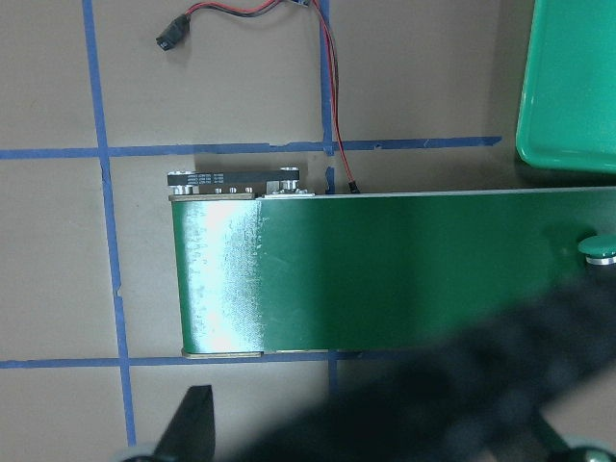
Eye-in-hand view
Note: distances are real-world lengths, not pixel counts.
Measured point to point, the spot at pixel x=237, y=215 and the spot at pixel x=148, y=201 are 128 millimetres apart.
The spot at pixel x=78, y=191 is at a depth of 482 millimetres.
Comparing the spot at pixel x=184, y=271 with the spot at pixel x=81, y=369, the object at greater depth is the spot at pixel x=81, y=369.
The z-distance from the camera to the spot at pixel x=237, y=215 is 417 millimetres.
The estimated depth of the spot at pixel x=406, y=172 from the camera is 482 millimetres.
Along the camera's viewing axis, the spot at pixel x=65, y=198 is 483 millimetres out.
